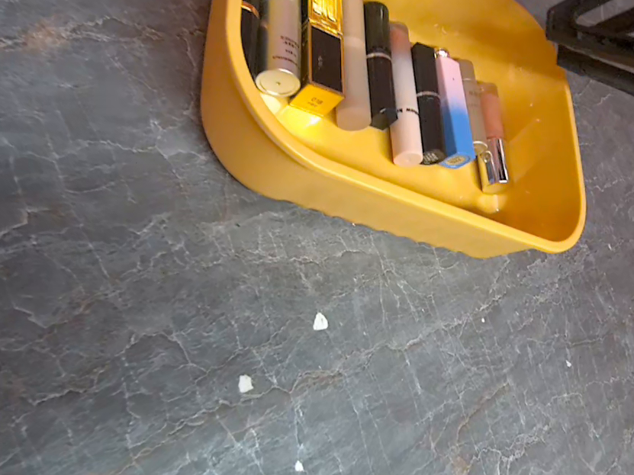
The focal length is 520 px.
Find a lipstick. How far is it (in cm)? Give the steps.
Position in the image: (404, 86)
Edge pixels: (393, 23), (408, 165)
Size in the image = √((408 - 393)² + (165 - 23)²) = 143 px
Actual size ≈ 9.5 cm
Depth = focal length · actual size / size in the image = 520 · 9.5 / 143 = 34.5 cm
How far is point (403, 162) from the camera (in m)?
0.319
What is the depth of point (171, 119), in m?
0.244
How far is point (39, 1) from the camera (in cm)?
22.0
